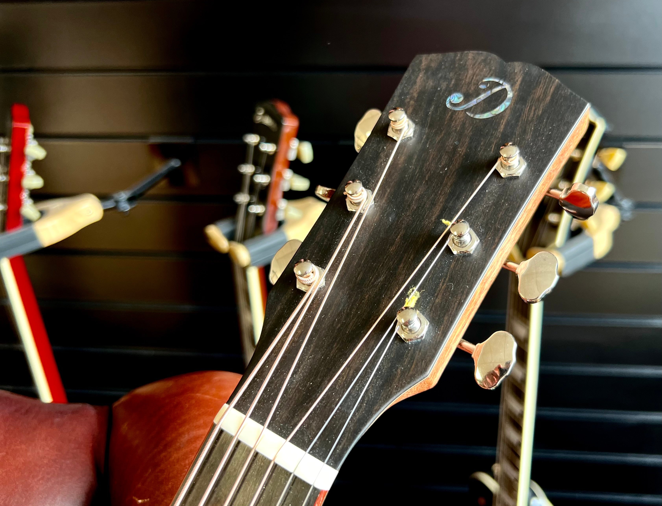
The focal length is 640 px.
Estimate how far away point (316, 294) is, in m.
0.227
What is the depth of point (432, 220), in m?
0.225
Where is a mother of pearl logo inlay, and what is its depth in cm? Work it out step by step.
Pixel: (482, 97)
Opposite edges: (447, 106), (511, 92)
Apparent size = √((511 − 447)² + (106 − 92)²) = 66 px
Real size ≈ 2.4 cm
Distance = focal length × real size / apparent size = 640 × 2.4 / 66 = 23.3 cm
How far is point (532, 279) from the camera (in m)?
0.204
